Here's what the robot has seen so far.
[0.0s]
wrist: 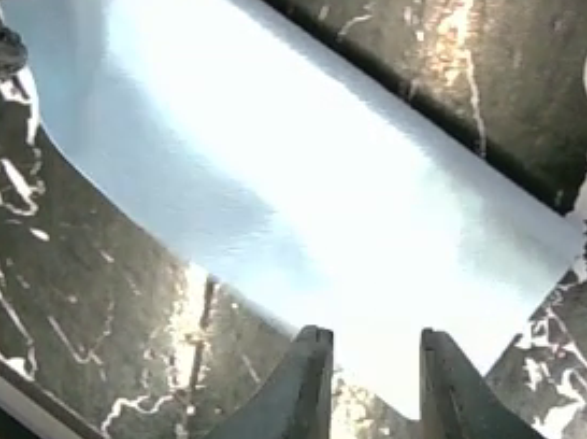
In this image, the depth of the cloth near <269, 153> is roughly 193 mm.
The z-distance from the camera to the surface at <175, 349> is 89 mm.
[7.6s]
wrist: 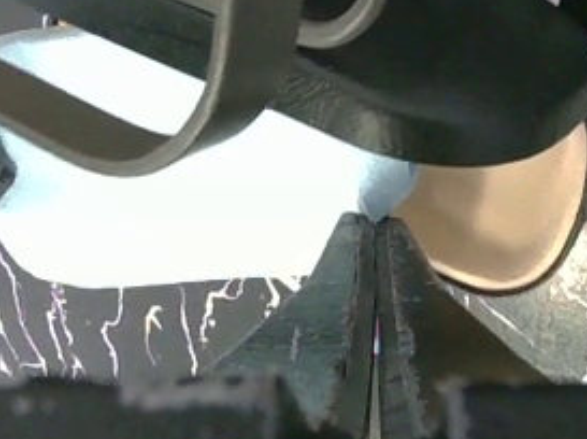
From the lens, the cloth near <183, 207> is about 186 mm away.
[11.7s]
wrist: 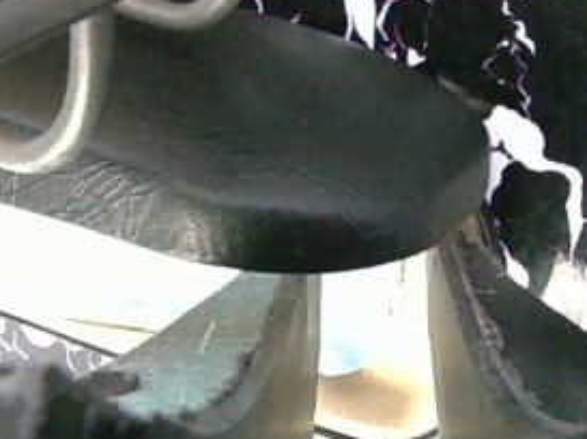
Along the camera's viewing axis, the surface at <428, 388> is 175 mm out.
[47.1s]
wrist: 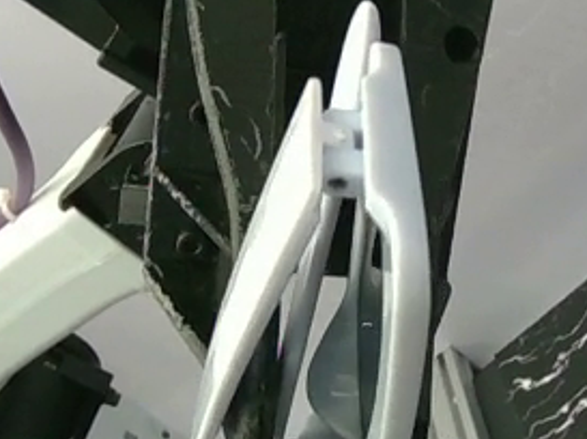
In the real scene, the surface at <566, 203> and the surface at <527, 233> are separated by 39 mm, point to point.
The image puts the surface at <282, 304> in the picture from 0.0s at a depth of 102 mm.
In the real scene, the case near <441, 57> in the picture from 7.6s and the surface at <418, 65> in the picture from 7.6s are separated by 4 mm, point to point.
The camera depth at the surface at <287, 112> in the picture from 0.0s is 183 mm.
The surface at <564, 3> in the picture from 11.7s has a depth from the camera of 126 mm.
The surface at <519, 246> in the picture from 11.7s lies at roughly 150 mm from the camera.
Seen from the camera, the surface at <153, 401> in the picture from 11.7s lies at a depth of 73 mm.
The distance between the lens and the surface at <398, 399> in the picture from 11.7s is 179 mm.
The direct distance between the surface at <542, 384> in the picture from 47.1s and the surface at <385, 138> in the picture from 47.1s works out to 44 mm.
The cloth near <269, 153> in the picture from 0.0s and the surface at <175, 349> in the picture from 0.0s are 107 mm apart.
